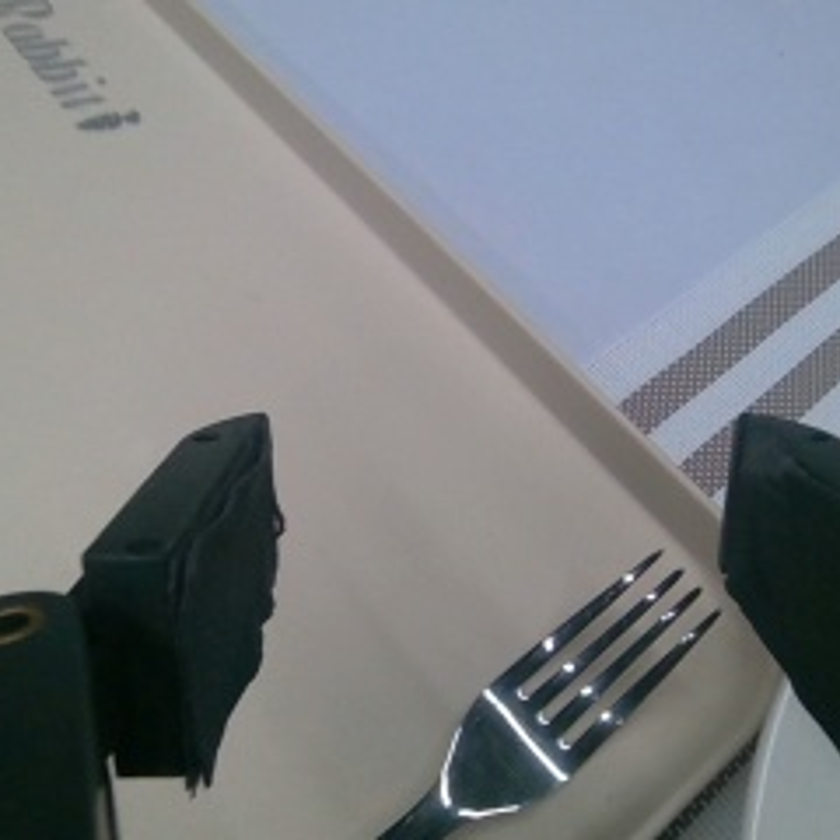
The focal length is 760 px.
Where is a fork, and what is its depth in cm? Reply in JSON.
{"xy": [512, 757], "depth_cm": 15.9}
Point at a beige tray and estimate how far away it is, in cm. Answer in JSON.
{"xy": [8, 288], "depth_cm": 21.2}
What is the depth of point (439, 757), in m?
0.158
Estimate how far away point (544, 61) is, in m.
0.276
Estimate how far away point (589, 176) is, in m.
0.248
